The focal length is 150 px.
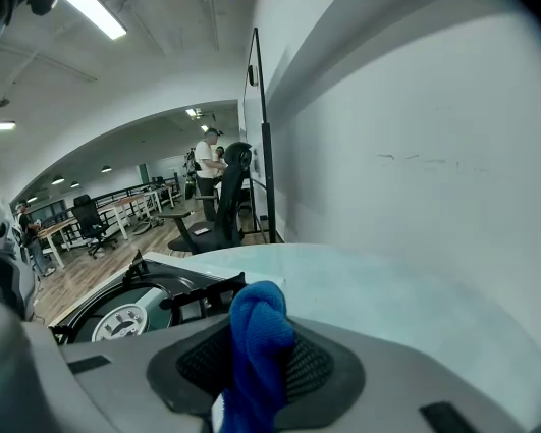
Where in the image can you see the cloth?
(256, 375)

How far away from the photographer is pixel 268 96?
1654mm

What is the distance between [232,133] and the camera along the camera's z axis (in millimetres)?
4437

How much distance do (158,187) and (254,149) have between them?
461.9 cm

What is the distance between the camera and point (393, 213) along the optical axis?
425 millimetres

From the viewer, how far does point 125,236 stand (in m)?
2.423

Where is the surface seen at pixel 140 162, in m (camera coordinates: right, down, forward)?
(-4.186, -1.909, 4.016)

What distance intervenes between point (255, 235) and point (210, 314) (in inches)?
83.58

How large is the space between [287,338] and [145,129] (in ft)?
20.022

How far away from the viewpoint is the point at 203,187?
230.0cm

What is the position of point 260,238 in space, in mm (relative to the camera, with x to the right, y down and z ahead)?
(-141, 312, 2114)

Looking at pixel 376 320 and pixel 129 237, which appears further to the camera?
pixel 129 237

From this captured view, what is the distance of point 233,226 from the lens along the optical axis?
118.7 cm

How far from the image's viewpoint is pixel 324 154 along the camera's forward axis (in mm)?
797

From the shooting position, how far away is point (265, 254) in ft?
1.209

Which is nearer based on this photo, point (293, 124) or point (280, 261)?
point (280, 261)

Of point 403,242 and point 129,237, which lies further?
point 129,237

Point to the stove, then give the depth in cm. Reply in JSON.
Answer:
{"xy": [139, 302], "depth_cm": 12.1}

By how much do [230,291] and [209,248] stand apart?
3.541 feet
